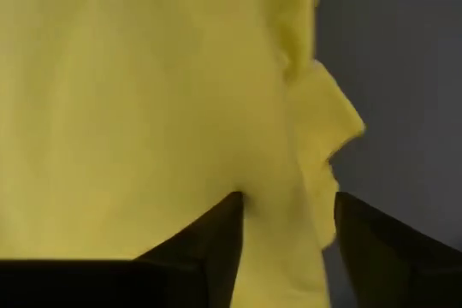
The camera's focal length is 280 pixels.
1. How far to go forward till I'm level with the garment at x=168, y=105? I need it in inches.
Estimated 1.0 in.
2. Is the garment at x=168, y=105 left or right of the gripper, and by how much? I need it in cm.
From here, 5.2 cm left.
